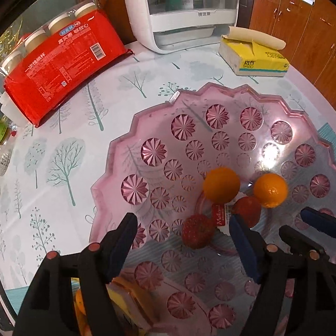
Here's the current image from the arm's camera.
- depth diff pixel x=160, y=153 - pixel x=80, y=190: -4 centimeters
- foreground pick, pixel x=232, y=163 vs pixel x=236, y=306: Pixel x=236, y=306
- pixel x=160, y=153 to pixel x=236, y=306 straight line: 18 centimeters
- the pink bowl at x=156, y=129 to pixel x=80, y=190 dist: 14 centimeters
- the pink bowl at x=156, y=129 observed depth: 16 centimeters
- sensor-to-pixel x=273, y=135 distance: 16 centimeters
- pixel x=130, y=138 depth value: 15 centimeters
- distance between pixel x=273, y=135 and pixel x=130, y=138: 17 centimeters
